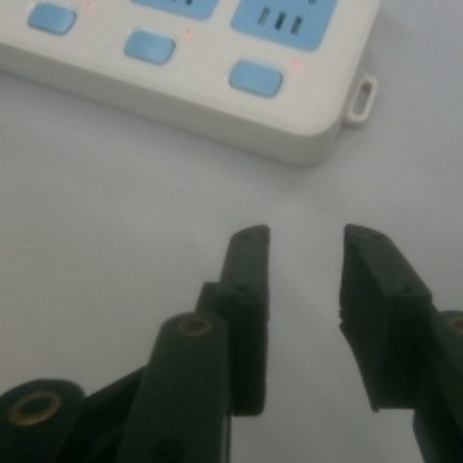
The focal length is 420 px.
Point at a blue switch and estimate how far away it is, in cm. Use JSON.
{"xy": [257, 80], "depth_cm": 14.9}
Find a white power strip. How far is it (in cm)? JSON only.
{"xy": [234, 70], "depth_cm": 15.0}
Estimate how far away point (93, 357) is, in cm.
15.8
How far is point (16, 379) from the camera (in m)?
0.16
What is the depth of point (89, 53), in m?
0.16
